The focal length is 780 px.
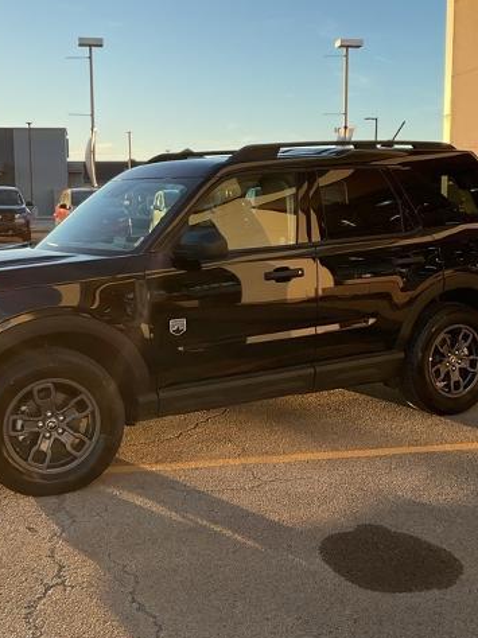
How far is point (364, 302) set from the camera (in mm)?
5348

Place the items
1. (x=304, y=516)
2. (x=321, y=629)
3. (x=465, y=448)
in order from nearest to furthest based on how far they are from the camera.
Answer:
1. (x=321, y=629)
2. (x=304, y=516)
3. (x=465, y=448)

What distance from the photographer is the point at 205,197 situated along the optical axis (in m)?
4.76

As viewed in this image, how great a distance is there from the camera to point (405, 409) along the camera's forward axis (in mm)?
6086

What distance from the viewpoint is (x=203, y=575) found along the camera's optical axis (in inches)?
139

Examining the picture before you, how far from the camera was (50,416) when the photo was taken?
431 cm

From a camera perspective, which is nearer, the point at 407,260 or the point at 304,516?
the point at 304,516

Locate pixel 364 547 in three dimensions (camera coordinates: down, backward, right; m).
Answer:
(1.10, -3.82, 0.60)

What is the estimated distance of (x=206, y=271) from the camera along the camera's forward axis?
4.64 meters

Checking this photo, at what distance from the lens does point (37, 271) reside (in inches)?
168

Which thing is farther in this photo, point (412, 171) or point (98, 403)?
point (412, 171)

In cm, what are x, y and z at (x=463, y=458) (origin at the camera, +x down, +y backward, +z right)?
(88, -505, 142)

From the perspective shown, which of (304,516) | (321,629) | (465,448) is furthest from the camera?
(465,448)

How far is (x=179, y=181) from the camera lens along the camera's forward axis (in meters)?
4.94

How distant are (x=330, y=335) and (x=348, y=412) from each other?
102 centimetres

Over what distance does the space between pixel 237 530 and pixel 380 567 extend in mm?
742

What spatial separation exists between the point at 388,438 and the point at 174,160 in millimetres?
2437

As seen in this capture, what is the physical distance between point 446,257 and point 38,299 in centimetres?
302

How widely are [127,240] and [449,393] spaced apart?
2.70m

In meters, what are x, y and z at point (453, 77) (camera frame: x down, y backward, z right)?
(-4.31, -14.14, 3.80)

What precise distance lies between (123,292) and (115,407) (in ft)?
2.14

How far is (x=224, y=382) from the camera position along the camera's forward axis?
4.79m

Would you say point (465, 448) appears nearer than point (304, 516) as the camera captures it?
No
